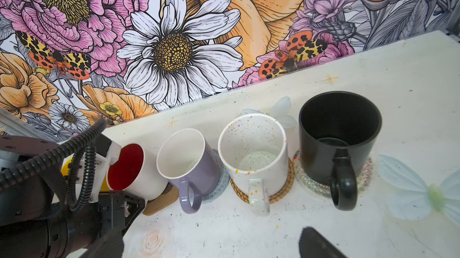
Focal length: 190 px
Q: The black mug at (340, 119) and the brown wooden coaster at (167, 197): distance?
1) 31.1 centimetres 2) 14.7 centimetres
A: 1) 31.1 centimetres
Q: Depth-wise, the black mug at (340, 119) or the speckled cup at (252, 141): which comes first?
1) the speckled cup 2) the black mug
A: 2) the black mug
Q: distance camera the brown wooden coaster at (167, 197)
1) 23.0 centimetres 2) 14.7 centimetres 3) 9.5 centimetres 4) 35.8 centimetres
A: 4) 35.8 centimetres
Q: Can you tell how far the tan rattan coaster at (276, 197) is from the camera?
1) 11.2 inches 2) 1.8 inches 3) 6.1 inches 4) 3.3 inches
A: 1) 11.2 inches
